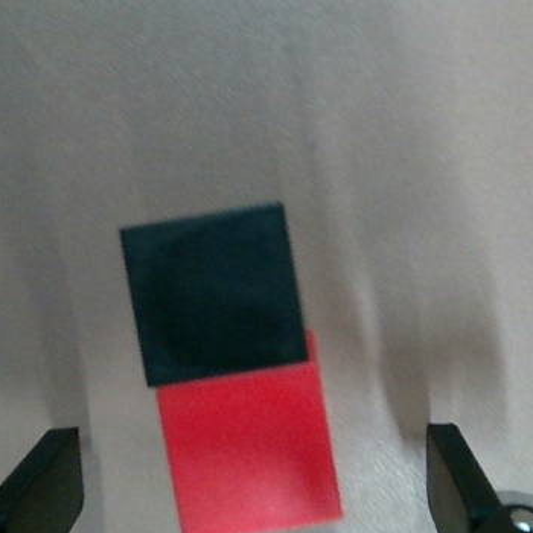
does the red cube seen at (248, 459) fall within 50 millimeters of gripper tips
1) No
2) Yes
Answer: 2)
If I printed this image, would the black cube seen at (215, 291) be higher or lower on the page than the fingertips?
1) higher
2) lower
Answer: 1)
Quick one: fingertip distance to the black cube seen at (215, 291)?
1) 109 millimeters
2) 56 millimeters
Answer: 2)
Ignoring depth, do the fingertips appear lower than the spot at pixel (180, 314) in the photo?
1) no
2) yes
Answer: 2)
